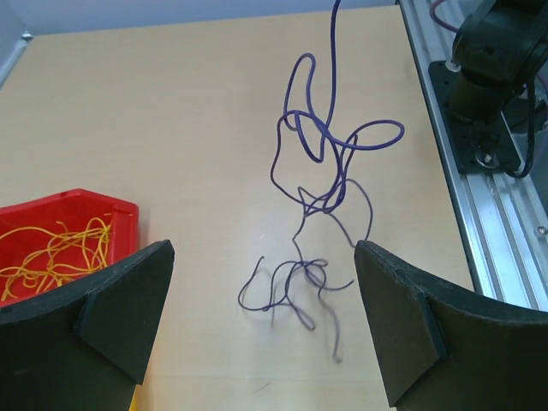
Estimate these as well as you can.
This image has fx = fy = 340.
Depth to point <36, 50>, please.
0.634 metres
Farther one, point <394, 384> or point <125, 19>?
Point <125, 19>
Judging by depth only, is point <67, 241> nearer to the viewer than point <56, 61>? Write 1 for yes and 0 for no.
1
